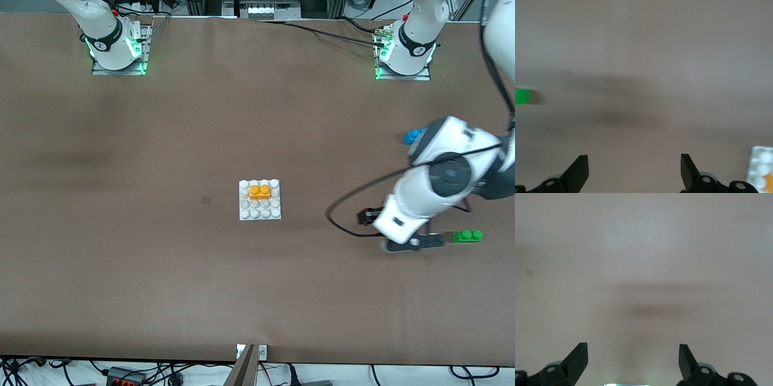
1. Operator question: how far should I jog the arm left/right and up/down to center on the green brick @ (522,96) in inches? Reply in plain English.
Shift it 10.1 inches to the left and 2.0 inches up.
